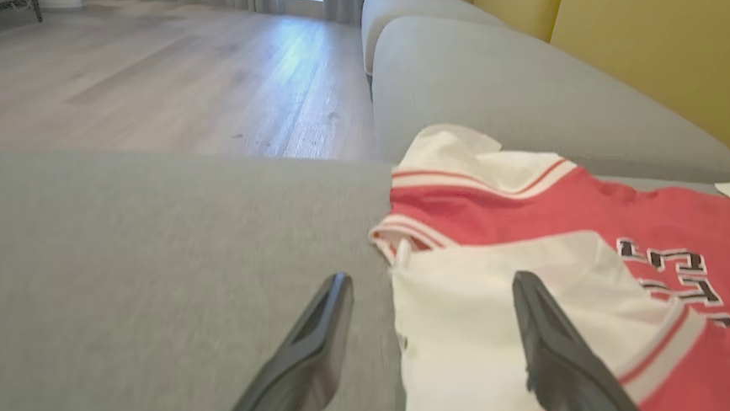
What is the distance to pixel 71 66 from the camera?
5.935 ft

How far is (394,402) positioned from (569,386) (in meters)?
0.096

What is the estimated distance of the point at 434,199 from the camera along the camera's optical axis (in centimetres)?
26.3

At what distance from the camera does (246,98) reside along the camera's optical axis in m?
1.655

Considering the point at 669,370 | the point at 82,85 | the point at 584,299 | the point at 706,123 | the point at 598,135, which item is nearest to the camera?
the point at 669,370

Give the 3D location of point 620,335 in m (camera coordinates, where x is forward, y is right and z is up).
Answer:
(0.145, 0.101, -0.051)

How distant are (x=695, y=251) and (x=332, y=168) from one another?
267 mm

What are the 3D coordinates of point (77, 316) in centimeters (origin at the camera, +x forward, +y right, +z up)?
(18.6, -12.1, -4.7)

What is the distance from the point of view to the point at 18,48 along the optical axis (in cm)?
197.7

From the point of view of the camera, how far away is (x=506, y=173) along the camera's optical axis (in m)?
0.309

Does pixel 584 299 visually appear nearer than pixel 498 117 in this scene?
Yes

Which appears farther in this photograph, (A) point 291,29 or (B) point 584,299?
(A) point 291,29

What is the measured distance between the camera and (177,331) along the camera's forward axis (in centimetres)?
17.9

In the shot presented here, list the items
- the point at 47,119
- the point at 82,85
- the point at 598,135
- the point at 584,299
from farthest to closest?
the point at 82,85 → the point at 47,119 → the point at 598,135 → the point at 584,299

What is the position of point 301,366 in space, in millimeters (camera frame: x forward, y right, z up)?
(76, -12, -30)

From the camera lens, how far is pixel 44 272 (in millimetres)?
212

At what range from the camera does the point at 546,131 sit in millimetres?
546

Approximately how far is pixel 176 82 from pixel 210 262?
5.645ft

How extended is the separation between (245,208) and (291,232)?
1.60 inches

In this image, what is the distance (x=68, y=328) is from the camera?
0.180 metres

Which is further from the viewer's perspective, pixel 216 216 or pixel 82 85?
pixel 82 85

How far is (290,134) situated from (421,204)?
117.9 centimetres

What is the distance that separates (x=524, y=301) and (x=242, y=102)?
1.645 metres
